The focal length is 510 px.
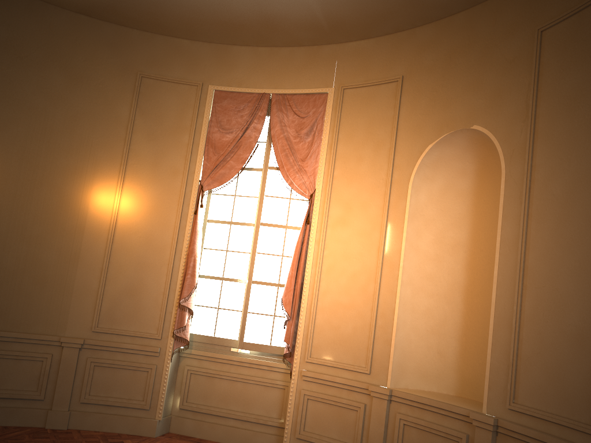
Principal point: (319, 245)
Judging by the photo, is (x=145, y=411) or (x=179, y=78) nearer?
(x=145, y=411)

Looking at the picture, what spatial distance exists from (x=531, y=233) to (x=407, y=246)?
1206 mm

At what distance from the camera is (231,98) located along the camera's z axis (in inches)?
220

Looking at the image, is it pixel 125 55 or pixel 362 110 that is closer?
pixel 362 110

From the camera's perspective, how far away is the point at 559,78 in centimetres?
362

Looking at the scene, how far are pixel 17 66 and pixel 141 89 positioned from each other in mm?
1190

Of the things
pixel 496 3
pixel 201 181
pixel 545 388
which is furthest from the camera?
pixel 201 181

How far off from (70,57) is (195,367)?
3.53 metres

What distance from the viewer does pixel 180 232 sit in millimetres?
5447

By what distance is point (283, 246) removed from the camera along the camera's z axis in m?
5.41

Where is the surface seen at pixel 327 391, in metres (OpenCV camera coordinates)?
(0.08, 1.37, 4.78)

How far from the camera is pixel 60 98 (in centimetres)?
532

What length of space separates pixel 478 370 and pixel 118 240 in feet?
12.4

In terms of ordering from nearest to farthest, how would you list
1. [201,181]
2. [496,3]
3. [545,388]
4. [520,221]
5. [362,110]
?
[545,388]
[520,221]
[496,3]
[362,110]
[201,181]

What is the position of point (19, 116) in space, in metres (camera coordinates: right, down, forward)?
(-3.01, -1.29, 5.14)

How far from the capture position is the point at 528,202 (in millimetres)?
3677

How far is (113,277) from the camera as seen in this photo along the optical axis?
5.33m

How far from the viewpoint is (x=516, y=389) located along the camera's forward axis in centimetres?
350

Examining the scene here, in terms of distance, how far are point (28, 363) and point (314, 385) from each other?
284cm

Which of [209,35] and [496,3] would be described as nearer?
[496,3]

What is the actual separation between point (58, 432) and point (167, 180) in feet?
8.89

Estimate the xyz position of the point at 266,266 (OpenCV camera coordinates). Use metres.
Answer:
(-0.56, 0.23, 5.39)

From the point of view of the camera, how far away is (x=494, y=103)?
4.13 metres
